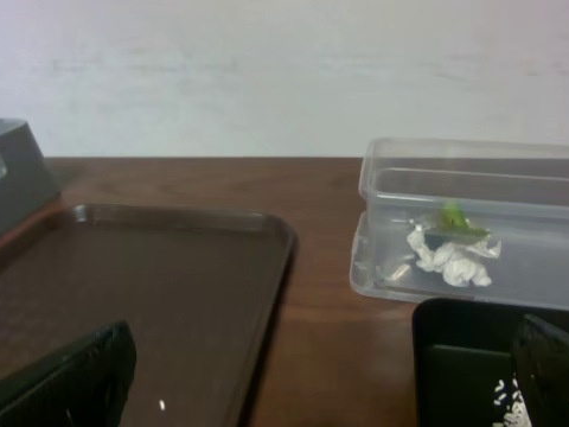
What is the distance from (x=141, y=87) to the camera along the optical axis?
0.59 metres

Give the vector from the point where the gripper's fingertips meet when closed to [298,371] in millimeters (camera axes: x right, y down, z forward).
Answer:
(3, 81, 185)

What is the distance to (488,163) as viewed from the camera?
39.1 cm

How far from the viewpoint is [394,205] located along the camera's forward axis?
0.34m

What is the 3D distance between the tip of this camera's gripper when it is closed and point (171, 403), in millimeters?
212

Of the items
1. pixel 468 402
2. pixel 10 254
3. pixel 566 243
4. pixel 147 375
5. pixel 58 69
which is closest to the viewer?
pixel 468 402

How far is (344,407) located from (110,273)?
26.0 cm

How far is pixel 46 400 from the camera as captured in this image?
7.0cm

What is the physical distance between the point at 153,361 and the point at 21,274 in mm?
199

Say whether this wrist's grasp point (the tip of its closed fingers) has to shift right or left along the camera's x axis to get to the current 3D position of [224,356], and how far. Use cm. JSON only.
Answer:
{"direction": "left", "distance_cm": 5.2}

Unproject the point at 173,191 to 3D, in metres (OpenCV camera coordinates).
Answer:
(-0.147, -0.030, 0.529)

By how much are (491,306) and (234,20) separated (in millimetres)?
473

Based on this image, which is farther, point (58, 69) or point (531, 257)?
point (58, 69)

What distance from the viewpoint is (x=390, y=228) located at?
0.36 m

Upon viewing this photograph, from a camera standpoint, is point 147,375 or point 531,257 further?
point 531,257

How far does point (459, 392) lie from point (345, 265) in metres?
0.15

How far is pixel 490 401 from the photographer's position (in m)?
0.25

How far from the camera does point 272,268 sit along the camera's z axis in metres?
0.38

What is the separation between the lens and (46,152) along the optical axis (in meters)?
0.67

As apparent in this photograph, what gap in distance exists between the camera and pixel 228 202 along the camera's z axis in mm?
496

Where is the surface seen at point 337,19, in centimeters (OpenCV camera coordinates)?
(7.1, -25.9, 50.6)

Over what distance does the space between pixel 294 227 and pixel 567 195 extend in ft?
0.92

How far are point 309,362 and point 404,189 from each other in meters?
0.21

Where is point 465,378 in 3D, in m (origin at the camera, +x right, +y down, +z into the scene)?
(0.128, 0.117, 0.260)

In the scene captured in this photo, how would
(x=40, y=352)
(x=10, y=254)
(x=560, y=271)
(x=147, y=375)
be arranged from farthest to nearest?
(x=10, y=254) → (x=560, y=271) → (x=40, y=352) → (x=147, y=375)

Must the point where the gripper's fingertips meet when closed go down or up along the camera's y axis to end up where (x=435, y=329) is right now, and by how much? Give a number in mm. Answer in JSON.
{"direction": "down", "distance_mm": 53}
